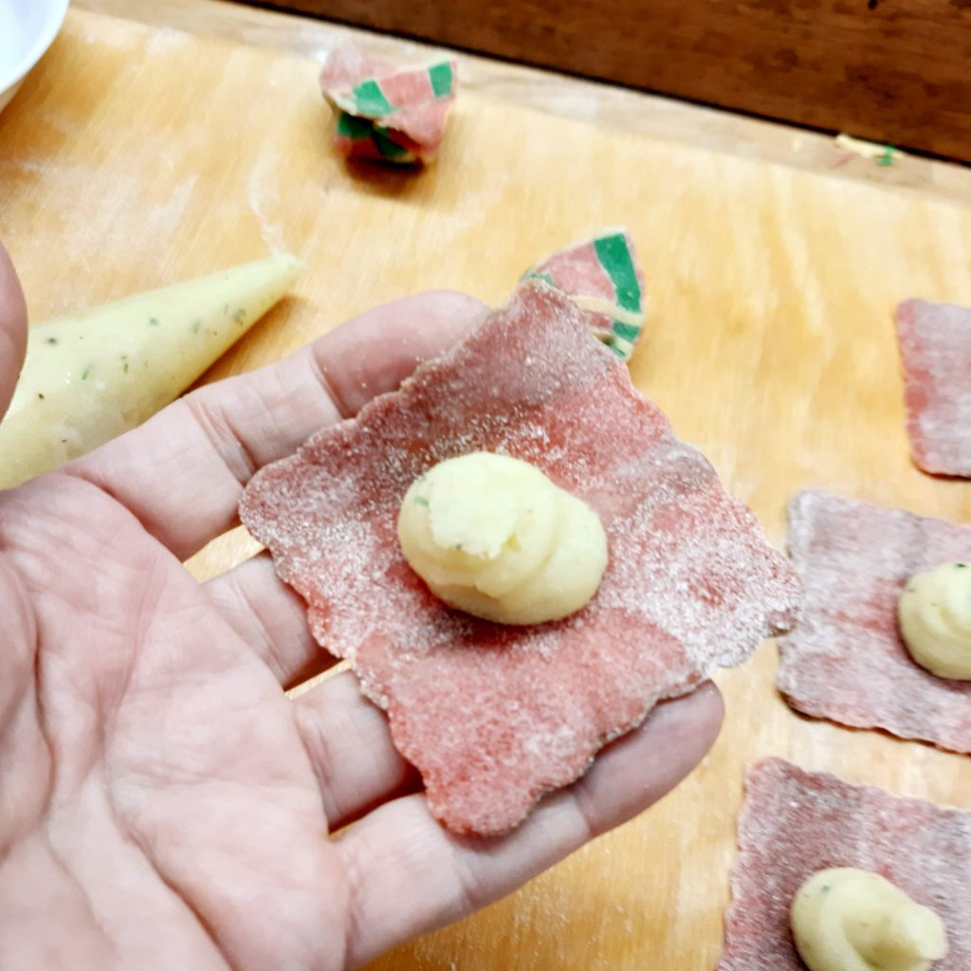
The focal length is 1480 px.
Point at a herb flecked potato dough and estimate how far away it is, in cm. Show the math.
Pixel: (501, 539)
Edge pixels: (404, 500), (598, 579)
Apparent size = √((598 - 404)² + (579 - 500)²) = 209 px
Real size ≈ 3.6 cm
Depth = focal length · real size / apparent size = 1480 · 3.6 / 209 = 25.5 cm
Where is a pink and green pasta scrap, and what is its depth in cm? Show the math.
Pixel: (388, 106)
Edge pixels: (320, 86), (445, 121)
Apparent size = √((445 - 320)² + (121 - 86)²) = 130 px
Real size ≈ 3.1 cm
Depth = focal length · real size / apparent size = 1480 · 3.1 / 130 = 35.3 cm
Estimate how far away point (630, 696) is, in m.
0.250
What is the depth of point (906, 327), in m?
0.351
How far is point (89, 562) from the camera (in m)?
0.254
